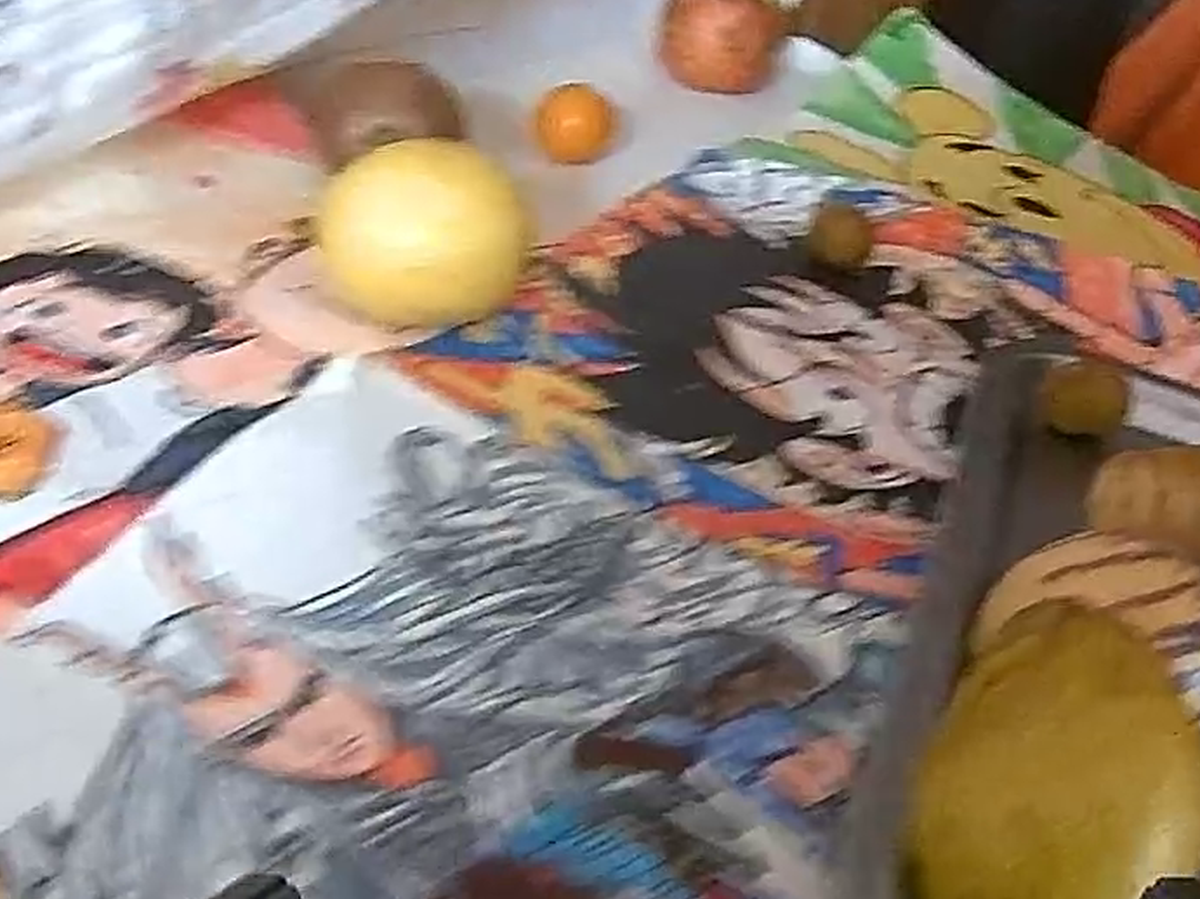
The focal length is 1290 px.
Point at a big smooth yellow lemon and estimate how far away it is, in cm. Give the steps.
Pixel: (424, 229)
Edge pixels: (316, 233), (532, 233)
Apparent span = 532 - 316 = 216 px
Real span ≈ 6.0 cm
Depth = focal length · real span / apparent span = 1290 · 6.0 / 216 = 35.8 cm
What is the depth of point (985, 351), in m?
0.443
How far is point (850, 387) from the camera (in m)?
0.392
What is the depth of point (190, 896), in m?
0.184
